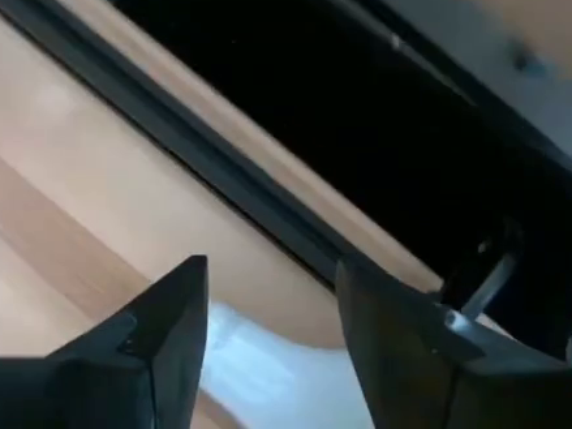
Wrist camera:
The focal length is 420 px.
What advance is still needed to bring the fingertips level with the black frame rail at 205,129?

8cm.

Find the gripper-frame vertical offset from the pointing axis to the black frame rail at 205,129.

2cm up.

